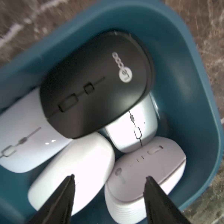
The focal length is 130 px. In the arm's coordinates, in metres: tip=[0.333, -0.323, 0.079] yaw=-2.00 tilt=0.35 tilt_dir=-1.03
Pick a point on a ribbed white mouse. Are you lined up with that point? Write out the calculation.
Ribbed white mouse: at (157, 161)
Where the gripper would land: (102, 157)
Offset right in the picture ≈ 0.055 m
Offset up in the picture ≈ -0.001 m
Picture right, in the arm's axes = (cos(yaw), sin(yaw)) = (cos(-2.00), sin(-2.00)) = (-0.416, -0.909)
Picture up, in the arm's axes = (-sin(yaw), cos(yaw)) = (0.909, -0.416)
Move = offset right × picture right + offset up × picture up = 0.055 × (-0.416, -0.909) + (-0.001) × (0.909, -0.416) = (-0.024, -0.050) m
Goal = tip + move = (0.333, -0.323) + (-0.024, -0.050) = (0.309, -0.373) m
Distance to move = √((-0.024)² + (-0.050)²) = 0.055 m
Lined up (within 0.02 m)? 0.055 ≥ 0.02, so no
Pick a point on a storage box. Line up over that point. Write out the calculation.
Storage box: at (185, 81)
Where the gripper would land: (102, 157)
Offset right in the picture ≈ 0.064 m
Offset up in the picture ≈ 0.071 m
Picture right, in the arm's axes = (cos(yaw), sin(yaw)) = (cos(-2.00), sin(-2.00)) = (-0.416, -0.909)
Picture up, in the arm's axes = (-sin(yaw), cos(yaw)) = (0.909, -0.416)
Move = offset right × picture right + offset up × picture up = 0.064 × (-0.416, -0.909) + 0.071 × (0.909, -0.416) = (0.038, -0.088) m
Goal = tip + move = (0.333, -0.323) + (0.038, -0.088) = (0.371, -0.411) m
Distance to move = √(0.038² + (-0.088)²) = 0.096 m
Lined up before moving (within 0.02 m)? 0.096 ≥ 0.02, so no
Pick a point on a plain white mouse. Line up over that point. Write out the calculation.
Plain white mouse: at (81, 164)
Where the gripper would land: (102, 157)
Offset right in the picture ≈ -0.021 m
Offset up in the picture ≈ -0.004 m
Picture right, in the arm's axes = (cos(yaw), sin(yaw)) = (cos(-2.00), sin(-2.00)) = (-0.416, -0.909)
Picture up, in the arm's axes = (-sin(yaw), cos(yaw)) = (0.909, -0.416)
Move = offset right × picture right + offset up × picture up = -0.021 × (-0.416, -0.909) + (-0.004) × (0.909, -0.416) = (0.005, 0.021) m
Goal = tip + move = (0.333, -0.323) + (0.005, 0.021) = (0.338, -0.302) m
Distance to move = √(0.005² + 0.021²) = 0.022 m
Lined up before moving (within 0.02 m)? 0.022 ≥ 0.02, so no
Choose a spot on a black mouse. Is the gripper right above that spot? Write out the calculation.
Black mouse: at (96, 87)
Where the gripper would land: (102, 157)
Offset right in the picture ≈ -0.008 m
Offset up in the picture ≈ 0.067 m
Picture right, in the arm's axes = (cos(yaw), sin(yaw)) = (cos(-2.00), sin(-2.00)) = (-0.416, -0.909)
Picture up, in the arm's axes = (-sin(yaw), cos(yaw)) = (0.909, -0.416)
Move = offset right × picture right + offset up × picture up = -0.008 × (-0.416, -0.909) + 0.067 × (0.909, -0.416) = (0.064, -0.021) m
Goal = tip + move = (0.333, -0.323) + (0.064, -0.021) = (0.397, -0.344) m
Distance to move = √(0.064² + (-0.021)²) = 0.067 m
Lined up (within 0.02 m)? 0.067 ≥ 0.02, so no
